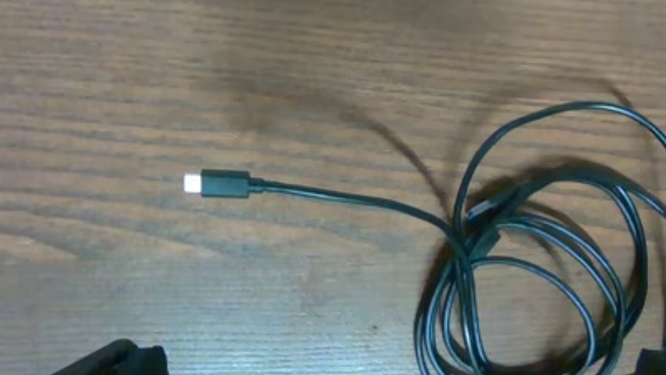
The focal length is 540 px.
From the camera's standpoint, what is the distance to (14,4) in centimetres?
30.6

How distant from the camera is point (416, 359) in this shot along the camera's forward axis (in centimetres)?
31.2

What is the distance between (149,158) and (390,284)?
0.150 meters

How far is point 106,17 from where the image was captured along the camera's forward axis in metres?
0.309

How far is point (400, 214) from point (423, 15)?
0.398 feet

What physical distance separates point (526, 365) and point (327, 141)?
0.594ft

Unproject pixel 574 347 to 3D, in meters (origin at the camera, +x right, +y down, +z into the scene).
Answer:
(0.150, 0.100, 0.319)

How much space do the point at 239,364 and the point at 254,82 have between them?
0.514ft

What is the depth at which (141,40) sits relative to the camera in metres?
0.309

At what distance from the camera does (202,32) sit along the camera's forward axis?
1.023 ft

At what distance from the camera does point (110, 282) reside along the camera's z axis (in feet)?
0.993

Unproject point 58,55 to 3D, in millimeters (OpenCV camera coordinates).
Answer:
(-144, -70, 306)

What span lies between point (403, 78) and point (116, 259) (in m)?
0.188

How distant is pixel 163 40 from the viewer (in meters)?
0.310

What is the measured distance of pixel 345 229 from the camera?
31.2 cm

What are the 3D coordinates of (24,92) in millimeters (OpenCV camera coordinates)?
(-160, -50, 304)

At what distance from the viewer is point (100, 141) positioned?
1.002 ft

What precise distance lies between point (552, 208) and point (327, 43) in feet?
0.558
